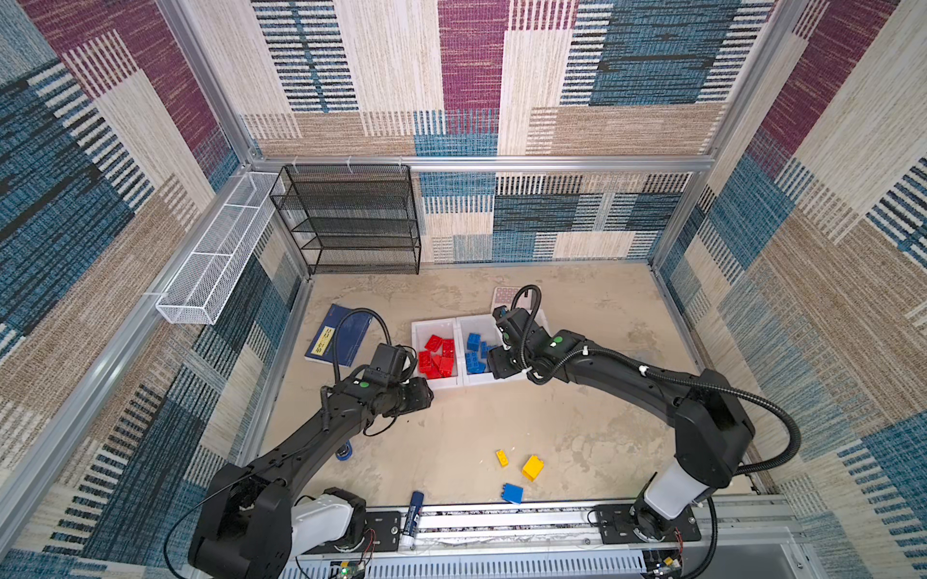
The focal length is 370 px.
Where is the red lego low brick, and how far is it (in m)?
(448, 352), 0.996 m
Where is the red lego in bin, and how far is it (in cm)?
(432, 343), 100.9 cm
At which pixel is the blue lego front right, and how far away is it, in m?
(511, 492), 0.795 m
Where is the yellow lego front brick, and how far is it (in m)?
(532, 469), 0.804 m
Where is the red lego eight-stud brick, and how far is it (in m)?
(445, 366), 0.952 m
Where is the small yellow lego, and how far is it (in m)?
(502, 457), 0.825 m
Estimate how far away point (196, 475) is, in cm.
76.4
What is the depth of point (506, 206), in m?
1.10
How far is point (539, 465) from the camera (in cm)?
80.7
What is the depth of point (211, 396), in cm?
81.4
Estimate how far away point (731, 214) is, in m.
0.91
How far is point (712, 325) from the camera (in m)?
1.00
